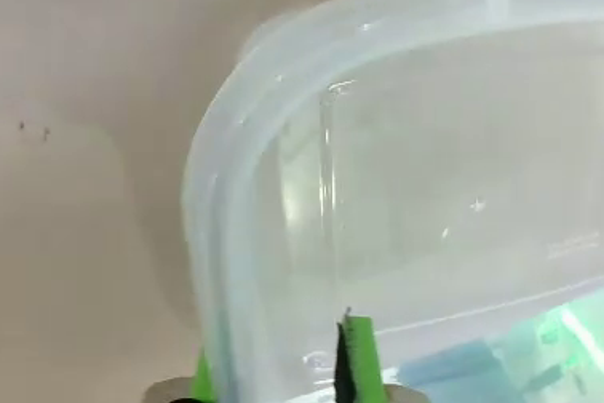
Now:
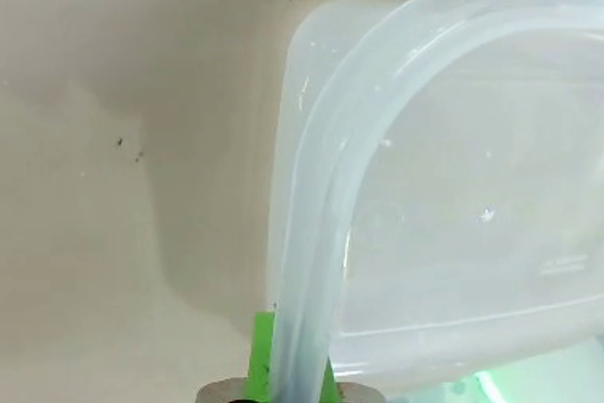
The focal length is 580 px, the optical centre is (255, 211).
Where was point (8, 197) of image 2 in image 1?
out of view
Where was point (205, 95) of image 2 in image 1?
[82, 59]
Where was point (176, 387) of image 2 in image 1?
[161, 364]
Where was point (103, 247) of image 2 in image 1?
[36, 228]
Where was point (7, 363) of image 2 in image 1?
out of view
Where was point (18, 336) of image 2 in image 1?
out of view
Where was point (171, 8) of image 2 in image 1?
out of view
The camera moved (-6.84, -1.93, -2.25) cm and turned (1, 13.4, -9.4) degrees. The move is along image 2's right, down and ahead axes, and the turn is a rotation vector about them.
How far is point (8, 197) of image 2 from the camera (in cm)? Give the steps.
Match in image 1: out of view, so can't triangulate
Depth: about 17.6 cm
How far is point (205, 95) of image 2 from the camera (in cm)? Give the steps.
Match in image 1: (82, 59)
Lens distortion: too large to triangulate
Depth: about 17.8 cm
